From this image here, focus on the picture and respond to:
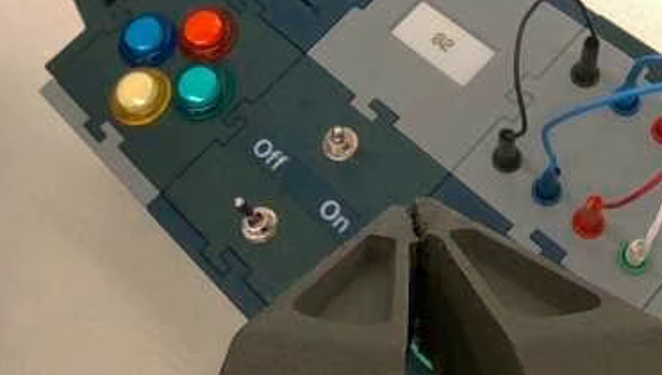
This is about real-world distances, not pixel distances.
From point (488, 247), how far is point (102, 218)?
398mm

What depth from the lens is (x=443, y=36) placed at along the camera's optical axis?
373 mm

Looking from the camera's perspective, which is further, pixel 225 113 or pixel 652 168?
pixel 225 113

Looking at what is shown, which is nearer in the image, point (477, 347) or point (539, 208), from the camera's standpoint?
point (477, 347)

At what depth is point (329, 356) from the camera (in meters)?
0.082

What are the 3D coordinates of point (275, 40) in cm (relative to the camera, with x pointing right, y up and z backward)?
(-2.8, 7.7, -39.0)

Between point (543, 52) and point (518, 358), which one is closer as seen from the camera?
point (518, 358)

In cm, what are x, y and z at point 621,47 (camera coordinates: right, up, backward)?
(13.9, 6.6, -34.9)

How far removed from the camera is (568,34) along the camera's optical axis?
1.177 ft

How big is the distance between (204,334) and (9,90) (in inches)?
8.89

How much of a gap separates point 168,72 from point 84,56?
0.168 feet

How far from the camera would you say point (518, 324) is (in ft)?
0.288

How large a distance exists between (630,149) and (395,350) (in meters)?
0.283

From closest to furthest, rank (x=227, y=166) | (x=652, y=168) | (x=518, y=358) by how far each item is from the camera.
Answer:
(x=518, y=358)
(x=652, y=168)
(x=227, y=166)

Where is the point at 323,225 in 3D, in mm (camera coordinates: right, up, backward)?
(-3, -17, -352)

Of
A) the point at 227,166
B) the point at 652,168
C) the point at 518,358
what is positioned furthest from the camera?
the point at 227,166

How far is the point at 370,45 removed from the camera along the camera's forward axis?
379 mm

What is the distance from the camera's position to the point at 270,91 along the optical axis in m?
0.381

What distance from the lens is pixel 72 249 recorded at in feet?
1.557

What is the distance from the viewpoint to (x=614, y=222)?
1.065ft

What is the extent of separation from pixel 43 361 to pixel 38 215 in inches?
3.53

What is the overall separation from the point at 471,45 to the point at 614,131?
0.080 meters

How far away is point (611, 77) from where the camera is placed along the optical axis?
0.346 meters
